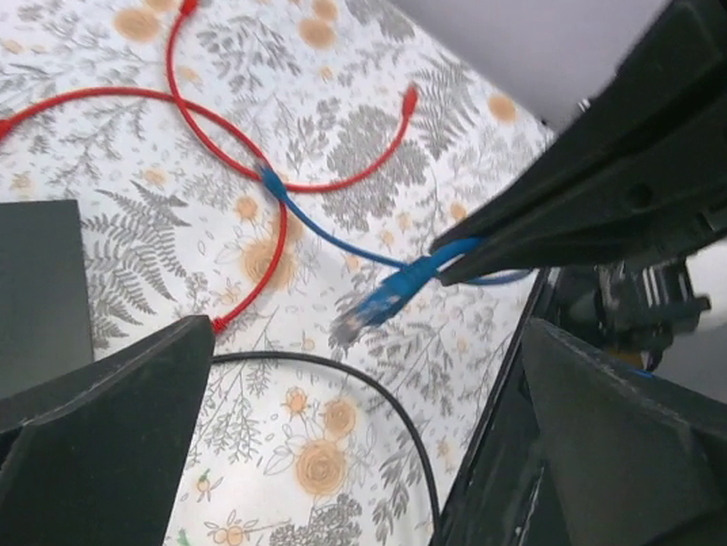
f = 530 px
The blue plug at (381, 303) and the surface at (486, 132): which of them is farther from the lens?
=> the surface at (486, 132)
